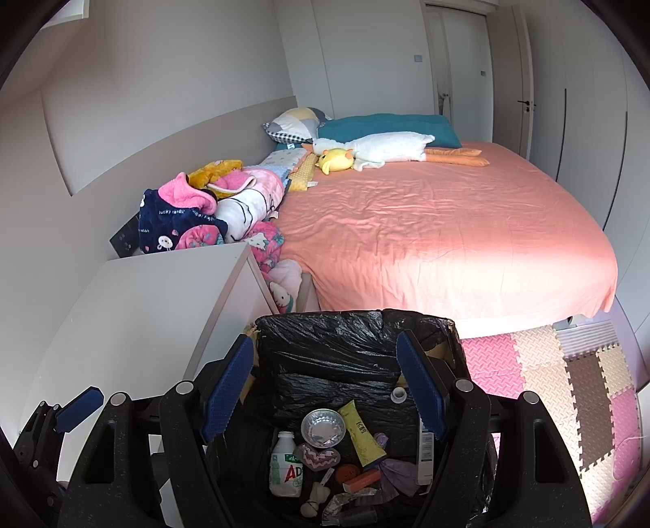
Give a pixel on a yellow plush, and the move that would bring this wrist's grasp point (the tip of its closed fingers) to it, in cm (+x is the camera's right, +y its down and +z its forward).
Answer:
[335,159], offset (5.5, -67.3, 116.9)

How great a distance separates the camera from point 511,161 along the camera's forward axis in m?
1.225

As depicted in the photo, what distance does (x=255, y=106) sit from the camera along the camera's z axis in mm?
1377

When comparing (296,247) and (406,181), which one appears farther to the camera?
(406,181)

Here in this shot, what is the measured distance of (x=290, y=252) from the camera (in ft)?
2.686

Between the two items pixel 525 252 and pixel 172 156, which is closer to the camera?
pixel 525 252

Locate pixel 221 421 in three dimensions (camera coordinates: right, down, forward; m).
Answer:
(-0.037, 0.053, 0.072)

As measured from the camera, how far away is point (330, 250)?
81.3cm

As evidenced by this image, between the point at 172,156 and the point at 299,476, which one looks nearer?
the point at 299,476

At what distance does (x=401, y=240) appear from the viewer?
805 millimetres

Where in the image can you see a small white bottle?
(287, 467)

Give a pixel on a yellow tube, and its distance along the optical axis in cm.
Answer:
(364, 437), 36.8 cm

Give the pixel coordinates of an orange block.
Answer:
[362, 480]

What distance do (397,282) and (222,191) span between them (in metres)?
0.648

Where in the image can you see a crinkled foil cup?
(323, 429)

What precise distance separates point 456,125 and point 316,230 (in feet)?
12.096

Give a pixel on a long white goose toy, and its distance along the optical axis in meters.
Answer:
[386,148], 1.301 meters

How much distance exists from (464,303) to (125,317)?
94.4 centimetres

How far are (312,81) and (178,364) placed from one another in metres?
2.870

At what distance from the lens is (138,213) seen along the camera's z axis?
60.6cm

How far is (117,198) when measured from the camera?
0.519 meters

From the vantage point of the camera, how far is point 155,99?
0.583m

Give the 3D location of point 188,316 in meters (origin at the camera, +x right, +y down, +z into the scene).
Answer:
(-0.185, 0.058, 0.296)
